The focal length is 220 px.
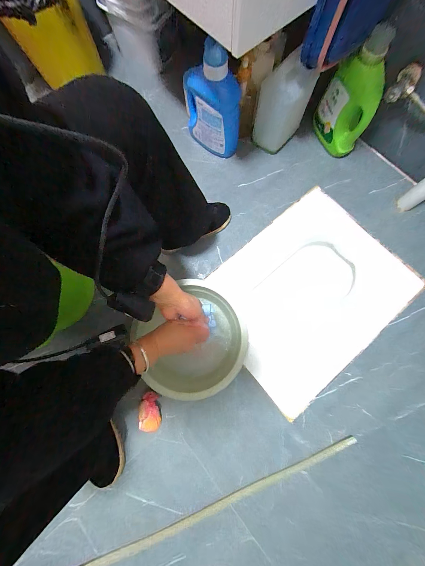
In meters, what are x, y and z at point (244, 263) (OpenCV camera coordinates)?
(0.103, -0.063, 0.690)

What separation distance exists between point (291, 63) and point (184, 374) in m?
0.806

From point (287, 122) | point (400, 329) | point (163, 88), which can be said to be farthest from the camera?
point (163, 88)

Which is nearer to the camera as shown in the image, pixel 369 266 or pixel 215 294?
pixel 215 294

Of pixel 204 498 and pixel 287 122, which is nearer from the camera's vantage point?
pixel 204 498

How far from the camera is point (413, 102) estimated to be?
56.2cm

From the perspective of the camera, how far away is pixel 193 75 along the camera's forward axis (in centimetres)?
56.8

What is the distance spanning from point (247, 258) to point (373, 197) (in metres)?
0.460

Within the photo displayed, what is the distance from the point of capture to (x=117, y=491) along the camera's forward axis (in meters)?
0.531

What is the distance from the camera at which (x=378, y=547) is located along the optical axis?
1.595 ft

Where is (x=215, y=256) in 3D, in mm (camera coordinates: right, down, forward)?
(9, -83, 668)

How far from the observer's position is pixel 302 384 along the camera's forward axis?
597 millimetres

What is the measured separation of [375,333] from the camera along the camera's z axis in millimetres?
613

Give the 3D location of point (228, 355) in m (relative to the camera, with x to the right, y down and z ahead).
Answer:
(0.041, 0.191, 0.570)

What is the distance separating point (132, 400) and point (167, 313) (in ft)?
1.039

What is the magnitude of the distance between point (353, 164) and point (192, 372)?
831mm

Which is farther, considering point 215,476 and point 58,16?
point 58,16

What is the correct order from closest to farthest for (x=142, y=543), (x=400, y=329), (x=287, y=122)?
(x=142, y=543) < (x=400, y=329) < (x=287, y=122)

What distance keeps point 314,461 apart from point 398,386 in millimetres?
295

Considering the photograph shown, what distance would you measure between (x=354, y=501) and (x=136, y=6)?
1.441m

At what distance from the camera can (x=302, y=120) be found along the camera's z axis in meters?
0.702

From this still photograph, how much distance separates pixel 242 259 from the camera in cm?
68.4

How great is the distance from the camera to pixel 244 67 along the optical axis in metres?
0.535
